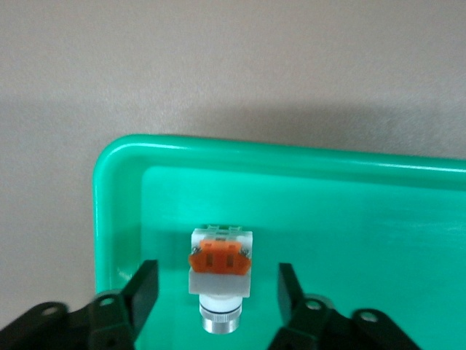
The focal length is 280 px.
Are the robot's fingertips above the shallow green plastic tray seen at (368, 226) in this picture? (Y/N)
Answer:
N.
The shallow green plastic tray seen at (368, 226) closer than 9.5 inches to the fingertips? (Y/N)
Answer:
Y.
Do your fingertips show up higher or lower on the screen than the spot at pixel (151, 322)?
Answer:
Higher.
